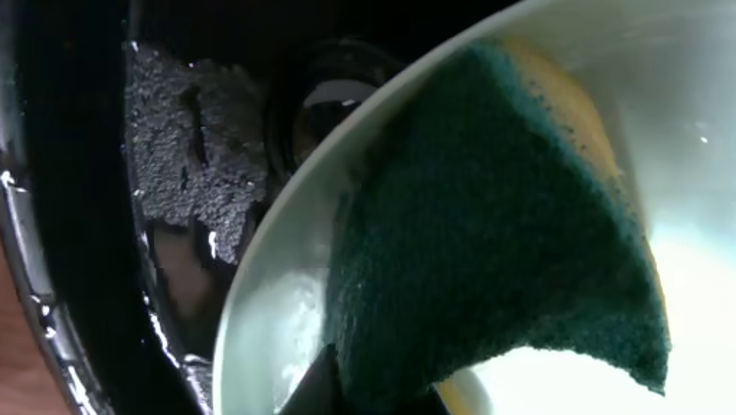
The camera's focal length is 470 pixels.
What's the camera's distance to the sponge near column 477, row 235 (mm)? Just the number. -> 74
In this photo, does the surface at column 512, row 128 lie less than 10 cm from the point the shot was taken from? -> Yep.
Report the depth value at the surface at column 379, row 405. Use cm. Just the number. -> 7.1
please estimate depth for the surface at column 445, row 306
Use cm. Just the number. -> 7.3
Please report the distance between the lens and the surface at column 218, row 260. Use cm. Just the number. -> 10.2
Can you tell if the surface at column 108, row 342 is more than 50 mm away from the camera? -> Yep.
